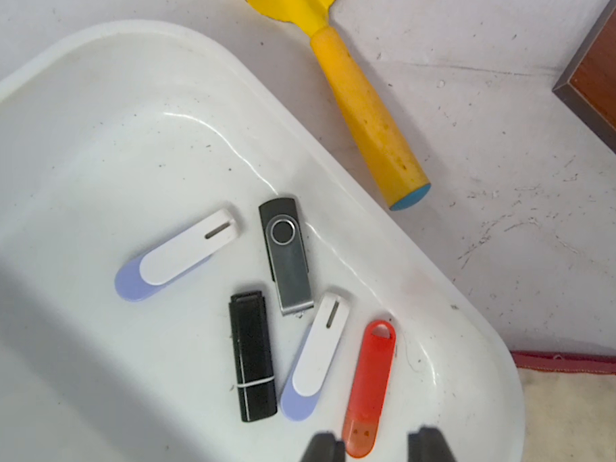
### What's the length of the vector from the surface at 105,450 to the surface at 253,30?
0.209 meters

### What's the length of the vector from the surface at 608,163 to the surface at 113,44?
0.294 meters

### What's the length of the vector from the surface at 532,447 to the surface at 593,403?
0.046 meters

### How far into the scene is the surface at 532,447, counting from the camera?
0.246 meters

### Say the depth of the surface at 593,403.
0.252 meters

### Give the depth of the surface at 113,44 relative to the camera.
0.204 meters

